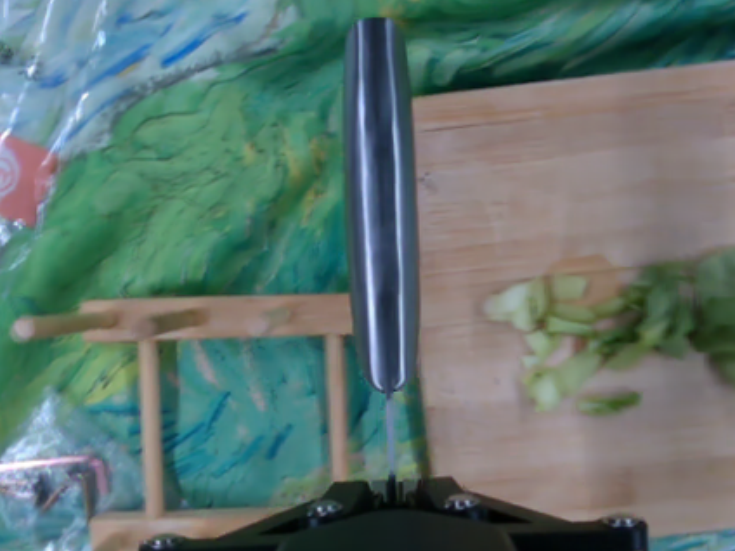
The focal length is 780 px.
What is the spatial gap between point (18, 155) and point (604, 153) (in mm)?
300

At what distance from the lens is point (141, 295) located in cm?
41.6

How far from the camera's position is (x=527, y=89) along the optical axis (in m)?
0.40

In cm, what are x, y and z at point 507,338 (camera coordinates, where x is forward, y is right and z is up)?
(39.7, 7.1, -3.2)

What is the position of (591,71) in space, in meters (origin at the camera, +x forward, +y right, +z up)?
(0.403, 0.116, 0.105)

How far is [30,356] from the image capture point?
0.42 meters

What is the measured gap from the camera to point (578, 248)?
39.6 cm

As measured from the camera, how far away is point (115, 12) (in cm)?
41.2

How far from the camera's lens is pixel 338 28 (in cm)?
41.3

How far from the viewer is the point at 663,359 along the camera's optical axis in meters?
0.40

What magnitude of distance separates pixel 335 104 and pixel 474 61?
75mm

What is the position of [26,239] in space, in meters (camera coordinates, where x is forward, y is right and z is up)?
(0.413, -0.175, 0.018)

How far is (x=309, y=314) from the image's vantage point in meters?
0.40

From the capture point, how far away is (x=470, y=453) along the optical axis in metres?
0.40

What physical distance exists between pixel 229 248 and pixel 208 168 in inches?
1.69

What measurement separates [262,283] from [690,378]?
22.7 cm

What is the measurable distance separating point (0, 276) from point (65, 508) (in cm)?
12.5

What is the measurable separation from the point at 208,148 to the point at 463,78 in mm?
137
